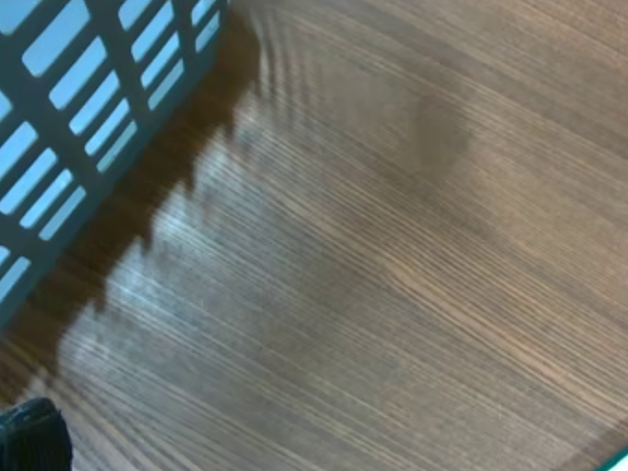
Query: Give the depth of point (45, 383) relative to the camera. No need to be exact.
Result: Roughly 12 inches
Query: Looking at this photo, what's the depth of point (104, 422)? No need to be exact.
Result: Roughly 11 inches
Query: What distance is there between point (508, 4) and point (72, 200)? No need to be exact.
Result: Roughly 11 inches
